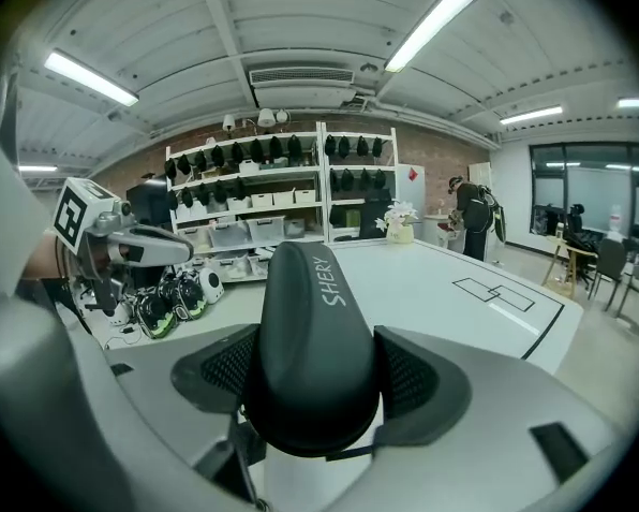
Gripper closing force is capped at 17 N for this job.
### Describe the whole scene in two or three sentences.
A gripper holds a dark, rounded object above a white tabletop with black line markings, and another robotic device with a black-and-white square marker is at the left. Behind it are white shelves with rows of dark items and plastic bins against a brick wall. A person stands near the far end of the table, with chairs and dark windows on the right.

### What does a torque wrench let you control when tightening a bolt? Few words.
The tightening torque applied

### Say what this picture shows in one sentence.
A wide-angle wrist view of a gripper holding a dark object marked SHERY over a white table, with storage shelves and a person in the background.

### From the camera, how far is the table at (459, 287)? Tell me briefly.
It's 0.30 meters away.

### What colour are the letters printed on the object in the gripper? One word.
White

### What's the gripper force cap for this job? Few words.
17 N

